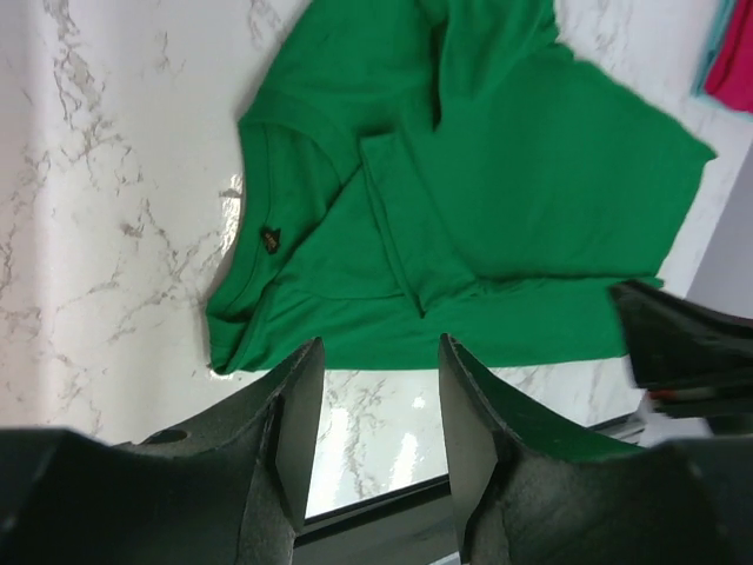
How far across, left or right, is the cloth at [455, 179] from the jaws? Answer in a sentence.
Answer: The arm's lateral step to align the jaws with the cloth at [455, 179] is 63 mm right.
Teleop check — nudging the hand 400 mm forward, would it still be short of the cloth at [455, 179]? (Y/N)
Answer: N
